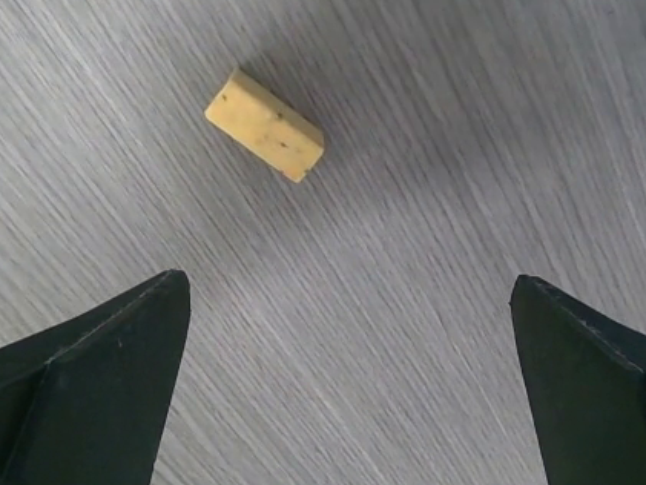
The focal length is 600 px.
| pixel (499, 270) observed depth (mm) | 209 |
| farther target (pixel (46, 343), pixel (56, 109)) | pixel (56, 109) |
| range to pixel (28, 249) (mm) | 198 |
